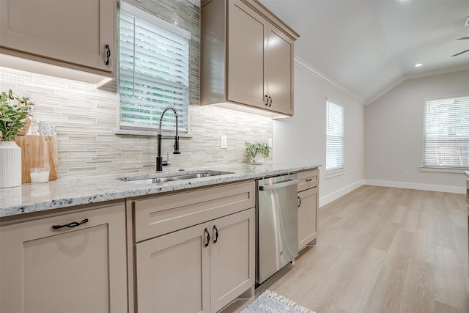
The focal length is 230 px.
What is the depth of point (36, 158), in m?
1.200
